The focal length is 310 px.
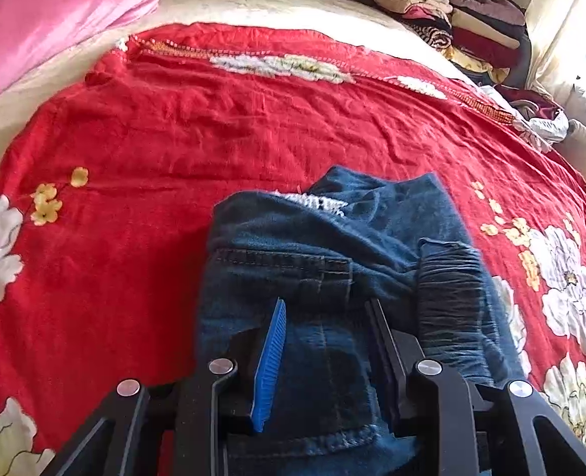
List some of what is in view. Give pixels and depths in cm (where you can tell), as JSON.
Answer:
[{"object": "pink quilt", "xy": [13, 35]}, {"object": "red flowered bedspread", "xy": [176, 141], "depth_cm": 23.8}]

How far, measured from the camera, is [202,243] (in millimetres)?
186

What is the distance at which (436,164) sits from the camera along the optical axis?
30.8 cm

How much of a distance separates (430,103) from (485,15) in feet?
5.17

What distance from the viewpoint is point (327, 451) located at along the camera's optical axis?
0.09 metres

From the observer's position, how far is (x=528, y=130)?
468 mm

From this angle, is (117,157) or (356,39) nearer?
(117,157)

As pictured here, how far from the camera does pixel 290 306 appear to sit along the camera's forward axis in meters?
0.13

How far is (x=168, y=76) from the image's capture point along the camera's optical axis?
302 millimetres

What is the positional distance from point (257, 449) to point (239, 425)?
4.2cm

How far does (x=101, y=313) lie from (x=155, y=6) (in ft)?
2.90

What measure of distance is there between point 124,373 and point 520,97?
6.335 ft

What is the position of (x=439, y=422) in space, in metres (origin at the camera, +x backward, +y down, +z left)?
(-0.052, 0.039, -0.030)

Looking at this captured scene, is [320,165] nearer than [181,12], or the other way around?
[320,165]

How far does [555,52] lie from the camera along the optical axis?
3.387 feet

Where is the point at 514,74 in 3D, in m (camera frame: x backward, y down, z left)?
(-1.344, -1.006, -1.324)

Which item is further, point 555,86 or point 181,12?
point 555,86

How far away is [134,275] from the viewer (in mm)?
163
